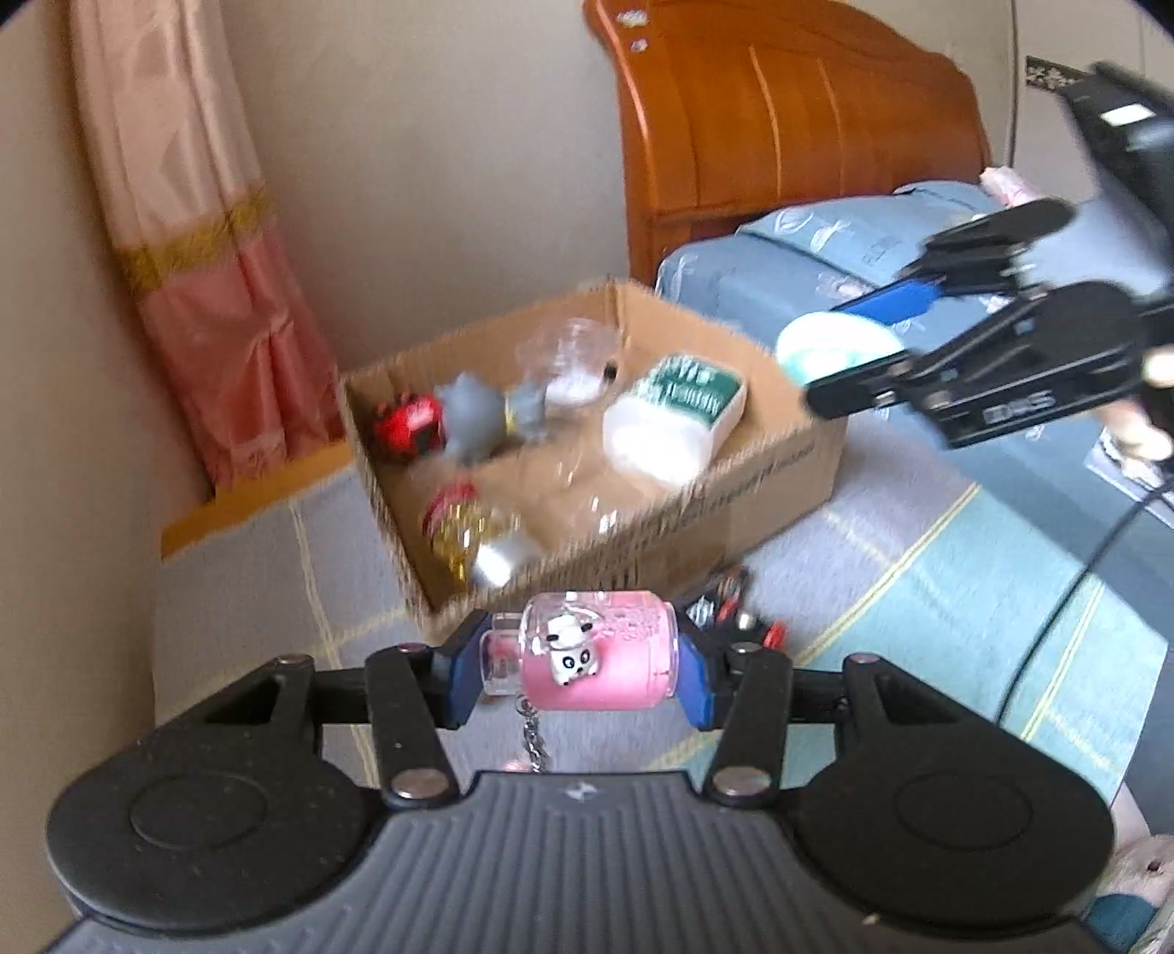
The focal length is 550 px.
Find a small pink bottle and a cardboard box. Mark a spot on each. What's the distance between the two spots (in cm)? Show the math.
Small pink bottle: at (572, 650), depth ≈ 12.7 cm
Cardboard box: at (776, 465), depth ≈ 26.5 cm
Gap in the image plane ≈ 11.4 cm
Depth gap = 26.5 - 12.7 = 13.8 cm
Total distance = sqrt(gap in the image plane^2 + depth gap^2) = sqrt(11.4^2 + 13.8^2) = 17.9 cm
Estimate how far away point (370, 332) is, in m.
1.010
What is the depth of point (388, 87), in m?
0.742
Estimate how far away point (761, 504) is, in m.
0.279
